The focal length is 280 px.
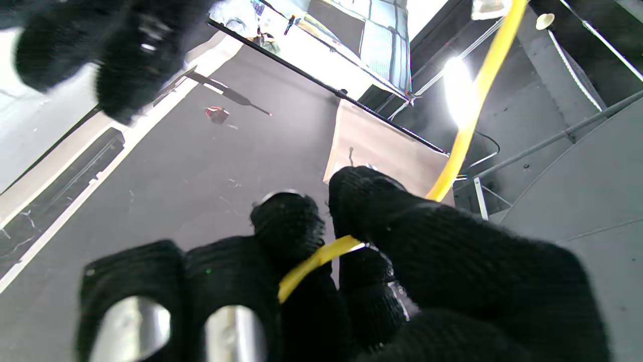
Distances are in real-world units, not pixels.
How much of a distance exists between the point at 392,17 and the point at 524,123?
1.98m

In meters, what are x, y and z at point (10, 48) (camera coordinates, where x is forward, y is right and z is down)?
(0.310, -0.358, -0.157)

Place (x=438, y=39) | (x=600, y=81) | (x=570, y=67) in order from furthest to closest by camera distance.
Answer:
(x=438, y=39), (x=570, y=67), (x=600, y=81)

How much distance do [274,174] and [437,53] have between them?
15.549 ft

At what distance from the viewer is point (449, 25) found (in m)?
4.13

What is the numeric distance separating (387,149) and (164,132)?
2.505 ft

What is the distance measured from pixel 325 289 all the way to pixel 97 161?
2.034 ft

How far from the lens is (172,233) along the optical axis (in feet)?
1.76

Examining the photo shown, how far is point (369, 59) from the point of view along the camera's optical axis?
5.720 ft

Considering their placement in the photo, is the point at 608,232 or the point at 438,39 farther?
the point at 438,39

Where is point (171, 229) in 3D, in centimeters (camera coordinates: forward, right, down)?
(53.7, -28.7, 9.2)

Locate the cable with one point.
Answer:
(321, 258)

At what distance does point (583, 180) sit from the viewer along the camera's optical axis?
1.65 meters

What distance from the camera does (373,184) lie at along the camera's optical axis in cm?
8.1

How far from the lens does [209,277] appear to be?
2.43 inches

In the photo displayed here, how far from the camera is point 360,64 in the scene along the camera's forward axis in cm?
165.1

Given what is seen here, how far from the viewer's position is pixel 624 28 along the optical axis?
7.685ft

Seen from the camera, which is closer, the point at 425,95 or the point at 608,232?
the point at 608,232
